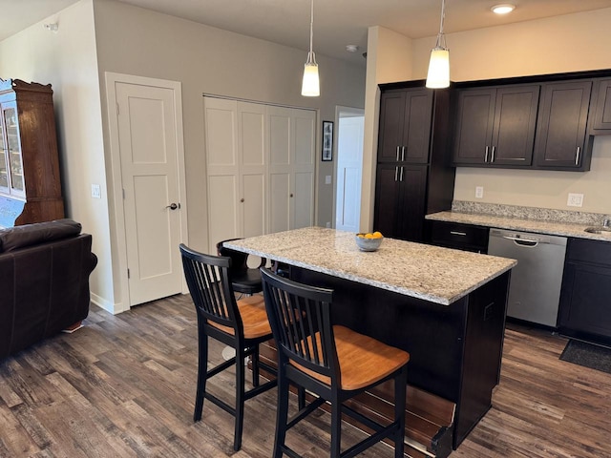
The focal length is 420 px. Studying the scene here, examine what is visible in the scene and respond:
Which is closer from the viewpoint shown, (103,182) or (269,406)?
(269,406)

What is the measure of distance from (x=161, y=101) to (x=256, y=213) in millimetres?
1642

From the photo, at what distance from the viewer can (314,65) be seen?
252 cm

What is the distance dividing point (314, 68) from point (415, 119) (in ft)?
5.71

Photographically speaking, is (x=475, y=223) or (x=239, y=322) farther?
(x=475, y=223)

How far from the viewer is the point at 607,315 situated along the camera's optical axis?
3.16 m

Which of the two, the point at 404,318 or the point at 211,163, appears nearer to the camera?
the point at 404,318

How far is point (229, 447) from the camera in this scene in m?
2.11

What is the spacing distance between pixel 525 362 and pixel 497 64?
8.93 ft

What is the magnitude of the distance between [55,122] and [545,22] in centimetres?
465

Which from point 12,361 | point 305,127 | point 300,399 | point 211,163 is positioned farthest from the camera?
point 305,127

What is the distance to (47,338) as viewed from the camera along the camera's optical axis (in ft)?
10.6

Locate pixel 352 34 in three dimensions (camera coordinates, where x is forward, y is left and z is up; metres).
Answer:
(4.33, -0.49, 2.02)

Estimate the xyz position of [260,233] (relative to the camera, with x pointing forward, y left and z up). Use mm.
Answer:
(5027, 548, -52)

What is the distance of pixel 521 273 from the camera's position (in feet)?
11.5

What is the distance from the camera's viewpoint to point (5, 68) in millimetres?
5055

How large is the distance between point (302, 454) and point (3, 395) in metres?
1.87

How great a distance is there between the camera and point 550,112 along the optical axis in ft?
11.5

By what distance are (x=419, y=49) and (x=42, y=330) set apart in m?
4.36

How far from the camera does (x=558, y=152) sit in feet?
11.5

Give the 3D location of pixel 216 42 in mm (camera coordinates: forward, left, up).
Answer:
(4230, 908, 1898)

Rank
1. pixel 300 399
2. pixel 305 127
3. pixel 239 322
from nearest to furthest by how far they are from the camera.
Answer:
pixel 239 322 < pixel 300 399 < pixel 305 127

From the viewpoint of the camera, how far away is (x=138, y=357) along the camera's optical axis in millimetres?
3021
